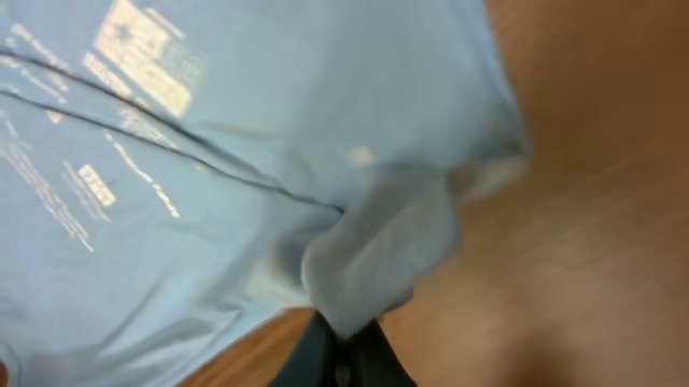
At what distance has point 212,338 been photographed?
0.332 metres

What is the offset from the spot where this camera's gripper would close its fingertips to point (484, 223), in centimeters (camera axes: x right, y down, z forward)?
(9.1, -1.5, 12.6)

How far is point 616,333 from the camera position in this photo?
215mm

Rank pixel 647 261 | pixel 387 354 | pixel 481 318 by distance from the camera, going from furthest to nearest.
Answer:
1. pixel 481 318
2. pixel 647 261
3. pixel 387 354

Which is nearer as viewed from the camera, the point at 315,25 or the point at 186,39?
the point at 315,25

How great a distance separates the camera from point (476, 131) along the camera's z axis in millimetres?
207

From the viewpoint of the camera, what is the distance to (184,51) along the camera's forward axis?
25.1cm

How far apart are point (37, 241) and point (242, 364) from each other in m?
0.262

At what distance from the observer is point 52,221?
354 mm

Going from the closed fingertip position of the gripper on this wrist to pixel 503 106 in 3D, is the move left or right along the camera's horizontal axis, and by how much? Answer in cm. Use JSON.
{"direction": "right", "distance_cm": 9.3}

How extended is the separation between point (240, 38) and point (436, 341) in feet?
0.841

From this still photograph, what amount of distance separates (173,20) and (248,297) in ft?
0.736

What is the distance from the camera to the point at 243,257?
11.43 inches

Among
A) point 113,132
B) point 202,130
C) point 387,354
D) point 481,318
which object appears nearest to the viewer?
point 387,354

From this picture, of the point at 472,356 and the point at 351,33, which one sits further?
the point at 472,356

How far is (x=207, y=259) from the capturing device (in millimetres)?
303

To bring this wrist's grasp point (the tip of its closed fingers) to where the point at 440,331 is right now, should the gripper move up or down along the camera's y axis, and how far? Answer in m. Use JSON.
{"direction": "down", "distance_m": 0.067}

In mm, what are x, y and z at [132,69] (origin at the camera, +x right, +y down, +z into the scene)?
(-162, -96, 269)

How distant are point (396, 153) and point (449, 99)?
0.045m

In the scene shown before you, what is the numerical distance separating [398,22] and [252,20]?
97mm

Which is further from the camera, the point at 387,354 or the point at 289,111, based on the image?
the point at 289,111

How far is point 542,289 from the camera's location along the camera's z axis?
0.727 ft

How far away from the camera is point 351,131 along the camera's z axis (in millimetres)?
230

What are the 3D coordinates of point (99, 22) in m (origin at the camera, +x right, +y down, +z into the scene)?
(-0.186, -0.131, 0.266)

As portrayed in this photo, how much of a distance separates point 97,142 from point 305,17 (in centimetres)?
21.9

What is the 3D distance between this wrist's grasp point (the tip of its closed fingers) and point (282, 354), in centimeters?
24.7

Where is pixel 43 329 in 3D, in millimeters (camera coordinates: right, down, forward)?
(-360, 166, 418)
